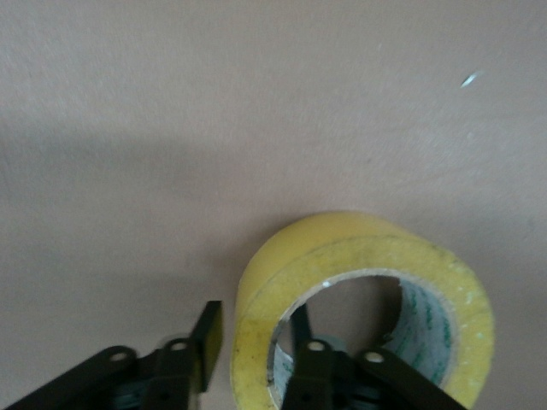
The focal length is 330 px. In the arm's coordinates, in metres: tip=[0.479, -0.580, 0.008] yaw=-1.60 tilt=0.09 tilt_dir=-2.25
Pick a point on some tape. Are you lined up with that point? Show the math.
Tape: at (443, 332)
Where the gripper would land: (255, 333)
Error right in the picture ≈ 0.083 m
Error up in the picture ≈ 0.008 m
Picture right, in the arm's axes = (cos(yaw), sin(yaw)) = (cos(-1.60), sin(-1.60)) = (-0.029, -1.000)
Picture up, in the arm's axes = (-sin(yaw), cos(yaw)) = (1.000, -0.029)
Move = error right · picture right + error up · picture up = 0.083 · (-0.029, -1.000) + 0.008 · (1.000, -0.029) = (0.006, -0.083) m
Goal = tip + move = (0.479, -0.580) + (0.006, -0.083) = (0.485, -0.663) m
Length of the move = √(0.006² + (-0.083)²) = 0.083 m
Lined up (within 0.02 m)? 0.083 ≥ 0.02, so no
